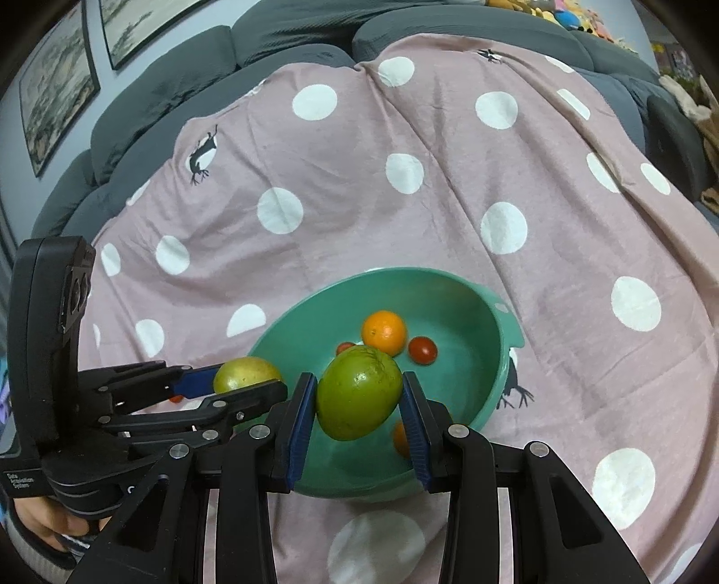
The green fruit seen at (360, 386) is roughly 1.2 inches across.
Out of the teal bowl seen at (472, 327) and the green fruit seen at (360, 386), closest to the camera is the green fruit.
The distance separating the teal bowl seen at (472, 327) and the green fruit seen at (360, 386) is roughly 5.8 inches.
The yellow-green fruit seen at (243, 372) appears at a camera distance of 6.1 inches.
